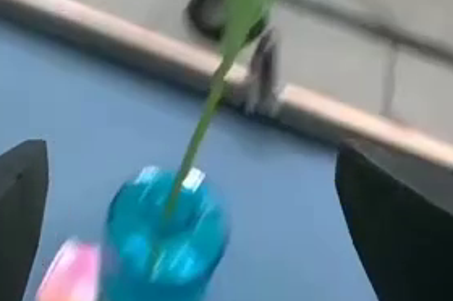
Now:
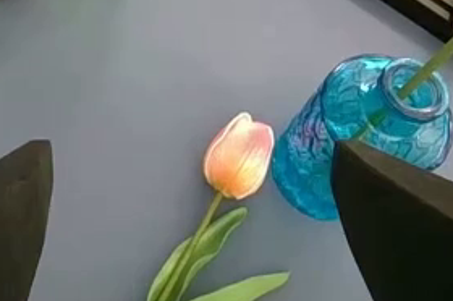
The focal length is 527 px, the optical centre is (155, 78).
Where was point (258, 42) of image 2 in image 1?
[82, 165]
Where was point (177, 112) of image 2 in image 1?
hidden
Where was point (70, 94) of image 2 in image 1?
out of view
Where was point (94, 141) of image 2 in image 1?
out of view
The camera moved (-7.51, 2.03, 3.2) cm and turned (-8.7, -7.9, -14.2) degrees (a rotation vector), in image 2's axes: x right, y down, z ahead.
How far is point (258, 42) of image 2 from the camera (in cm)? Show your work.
Same point in image 1: (82, 165)
Lens distortion: small
With the camera's turn undone = (82, 165) rotated by (8.7, 7.9, 14.2) degrees = (146, 73)
Parallax in x = 146 − 258 = -112 px
Pixels from centre = 146 − 155 = -9 px
Depth = (focal length × move right − pixels from centre × move ahead) ÷ parallax = (527 × (-7.51) − (-9) × 3.2) ÷ (-112) = (-3957.77 − (-28.8)) ÷ (-112) = -3928.97 ÷ (-112) = 35.1 cm
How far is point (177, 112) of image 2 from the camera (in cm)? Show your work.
Same point in image 1: hidden, so can't triangulate
Estimated depth ≈ 32.0 cm
